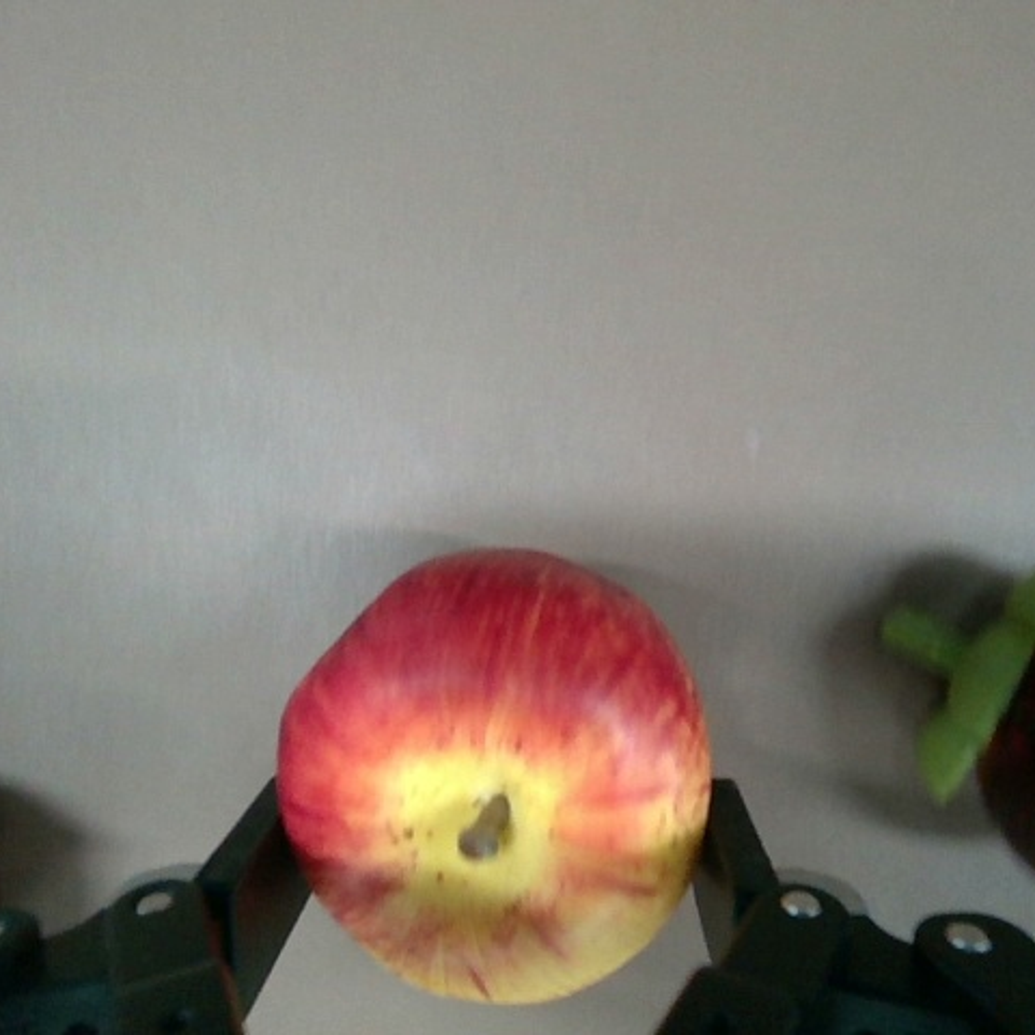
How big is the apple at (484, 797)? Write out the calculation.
True size ≈ 6.8 cm
Opposite edges: (350, 932), (661, 621)
Size in pixels = √((661 - 350)² + (932 - 621)²) = 440 px
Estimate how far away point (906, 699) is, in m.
0.188
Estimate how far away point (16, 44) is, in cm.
19.5
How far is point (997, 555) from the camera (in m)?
0.188
